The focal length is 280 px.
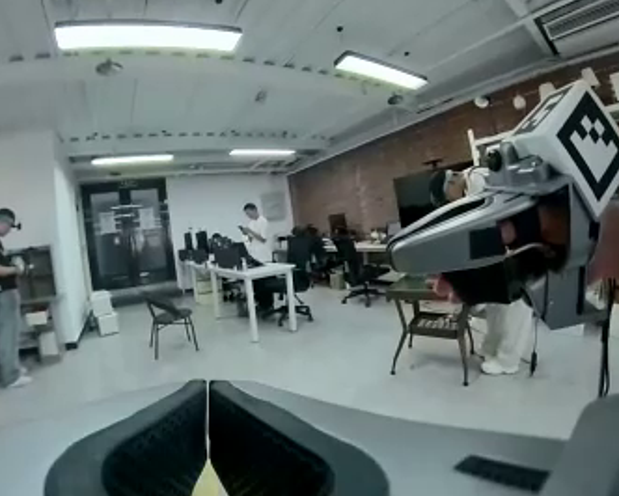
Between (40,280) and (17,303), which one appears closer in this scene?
(17,303)

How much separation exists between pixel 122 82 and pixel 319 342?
3.402 meters

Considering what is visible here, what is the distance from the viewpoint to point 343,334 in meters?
3.069

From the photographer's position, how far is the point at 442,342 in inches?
105.44

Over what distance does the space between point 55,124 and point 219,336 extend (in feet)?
11.195

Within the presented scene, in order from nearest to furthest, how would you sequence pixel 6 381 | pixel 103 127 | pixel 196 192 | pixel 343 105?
pixel 6 381
pixel 103 127
pixel 343 105
pixel 196 192

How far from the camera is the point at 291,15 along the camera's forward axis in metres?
2.012

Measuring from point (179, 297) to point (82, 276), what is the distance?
190.2cm

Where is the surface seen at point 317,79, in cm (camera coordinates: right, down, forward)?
(20.0, -196.2, 313.4)

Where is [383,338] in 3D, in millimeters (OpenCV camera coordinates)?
(762, 891, 2907)

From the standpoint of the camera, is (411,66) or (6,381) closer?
(6,381)

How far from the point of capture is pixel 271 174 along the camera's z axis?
5.922 meters

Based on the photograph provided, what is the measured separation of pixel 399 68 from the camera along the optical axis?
2.695 meters

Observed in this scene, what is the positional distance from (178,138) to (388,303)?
13.227 ft

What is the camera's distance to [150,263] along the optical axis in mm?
4802

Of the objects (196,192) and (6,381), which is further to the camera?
(196,192)

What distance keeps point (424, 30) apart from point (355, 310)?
3.296 metres

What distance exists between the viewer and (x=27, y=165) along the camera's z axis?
208.2 centimetres

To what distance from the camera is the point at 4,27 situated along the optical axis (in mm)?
875

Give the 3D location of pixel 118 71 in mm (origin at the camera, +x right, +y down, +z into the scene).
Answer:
(-1300, -1345, 1534)

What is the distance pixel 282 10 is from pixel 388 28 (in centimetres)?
111.7

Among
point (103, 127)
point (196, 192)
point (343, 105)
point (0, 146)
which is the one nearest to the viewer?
point (0, 146)

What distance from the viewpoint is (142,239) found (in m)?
4.745
